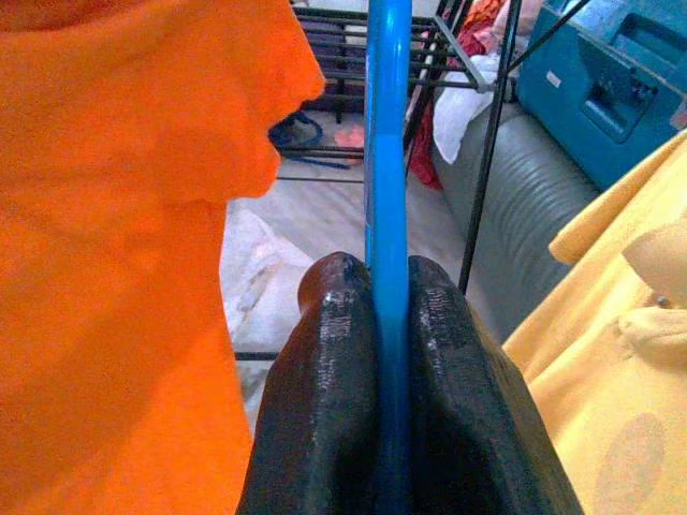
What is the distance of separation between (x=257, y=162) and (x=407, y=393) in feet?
0.88

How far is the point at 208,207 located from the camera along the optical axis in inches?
12.82

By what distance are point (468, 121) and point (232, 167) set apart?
0.81m

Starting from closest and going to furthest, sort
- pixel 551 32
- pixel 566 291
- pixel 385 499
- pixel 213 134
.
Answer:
1. pixel 385 499
2. pixel 213 134
3. pixel 566 291
4. pixel 551 32

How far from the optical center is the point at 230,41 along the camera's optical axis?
0.815 feet

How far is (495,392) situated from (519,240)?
2.518 feet

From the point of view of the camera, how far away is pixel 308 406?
0.06 metres

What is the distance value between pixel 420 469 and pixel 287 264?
1030 mm

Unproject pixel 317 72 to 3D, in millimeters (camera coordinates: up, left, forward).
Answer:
(121, 17, 287)

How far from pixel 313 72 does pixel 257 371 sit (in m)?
0.70

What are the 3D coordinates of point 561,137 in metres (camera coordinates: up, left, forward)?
(0.204, -0.377, 0.750)

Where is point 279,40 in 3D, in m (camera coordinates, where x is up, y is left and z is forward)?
(0.131, 0.039, 0.264)

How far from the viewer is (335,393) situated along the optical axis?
57 millimetres

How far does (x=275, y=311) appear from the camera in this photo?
980 millimetres

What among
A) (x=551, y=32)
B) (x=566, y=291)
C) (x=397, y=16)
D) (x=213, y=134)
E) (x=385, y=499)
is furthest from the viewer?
(x=551, y=32)

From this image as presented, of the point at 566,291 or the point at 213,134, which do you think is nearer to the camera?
the point at 213,134

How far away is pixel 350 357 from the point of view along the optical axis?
0.204 ft

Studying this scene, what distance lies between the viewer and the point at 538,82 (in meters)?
0.80

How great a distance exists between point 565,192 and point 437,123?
1.342 ft

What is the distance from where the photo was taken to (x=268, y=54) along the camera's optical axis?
10.52 inches

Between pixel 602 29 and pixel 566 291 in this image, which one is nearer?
pixel 566 291

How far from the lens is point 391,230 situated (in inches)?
3.29

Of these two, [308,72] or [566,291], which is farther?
[566,291]
